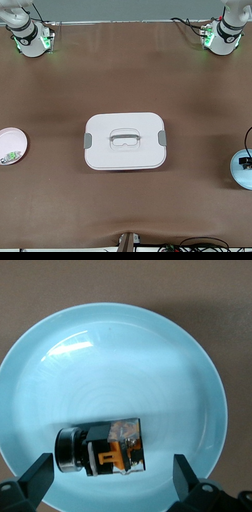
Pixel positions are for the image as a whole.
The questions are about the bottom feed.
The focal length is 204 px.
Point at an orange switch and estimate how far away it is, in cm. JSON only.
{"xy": [101, 449], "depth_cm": 14.1}
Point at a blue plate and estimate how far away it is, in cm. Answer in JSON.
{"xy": [108, 344], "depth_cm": 15.6}
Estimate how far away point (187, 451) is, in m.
0.175
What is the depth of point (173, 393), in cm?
16.4
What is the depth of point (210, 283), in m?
0.148
